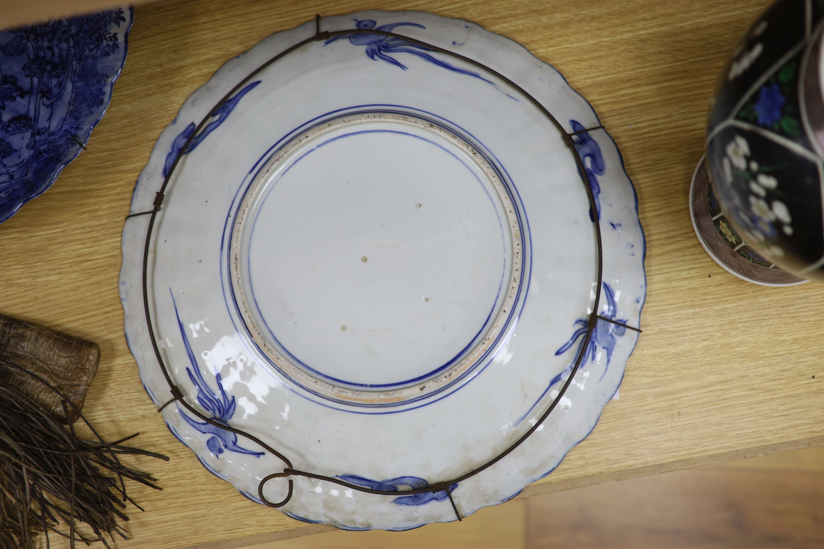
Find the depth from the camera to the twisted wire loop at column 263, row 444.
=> 36.2 cm.
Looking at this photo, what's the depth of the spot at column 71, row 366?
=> 40.3 cm.
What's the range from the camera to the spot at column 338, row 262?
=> 37.4 cm.
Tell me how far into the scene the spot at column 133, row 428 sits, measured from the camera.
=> 41.2 cm.
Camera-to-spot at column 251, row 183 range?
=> 36.8 cm.
